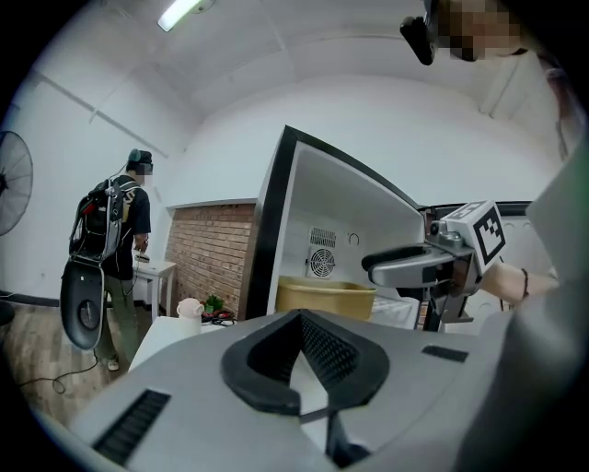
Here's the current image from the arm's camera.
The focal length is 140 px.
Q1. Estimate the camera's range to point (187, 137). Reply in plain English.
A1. The distance between the lens and point (187, 137) is 61.2 inches.

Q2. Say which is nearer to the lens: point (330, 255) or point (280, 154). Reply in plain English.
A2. Of point (330, 255) and point (280, 154), the one in front from the camera's view is point (280, 154).

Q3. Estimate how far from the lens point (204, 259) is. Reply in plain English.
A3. The range from the camera to point (204, 259) is 44.7 inches.

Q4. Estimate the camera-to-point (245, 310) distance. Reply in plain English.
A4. In this image, the depth of point (245, 310) is roughly 5.1 inches.

